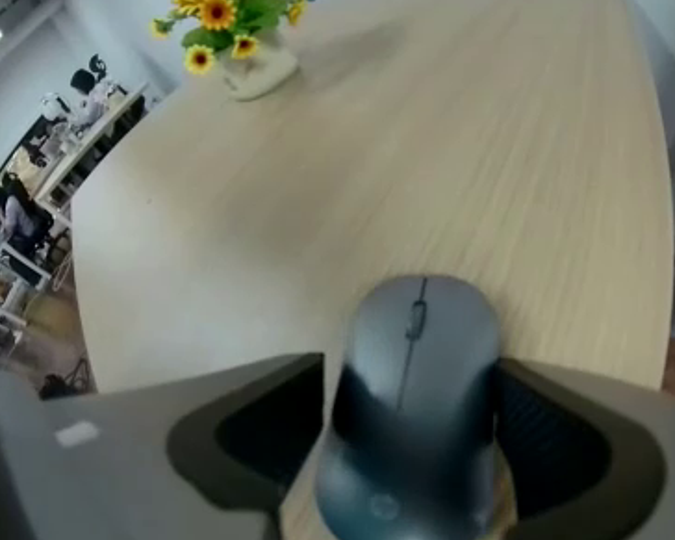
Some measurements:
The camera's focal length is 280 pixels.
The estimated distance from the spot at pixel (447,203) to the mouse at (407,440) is 118 millimeters.
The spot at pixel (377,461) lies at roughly 80 millimeters from the camera.
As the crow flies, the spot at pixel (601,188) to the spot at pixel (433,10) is 426 millimeters.
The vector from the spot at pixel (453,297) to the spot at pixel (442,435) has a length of 44 millimeters.
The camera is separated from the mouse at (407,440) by 78 millimeters.
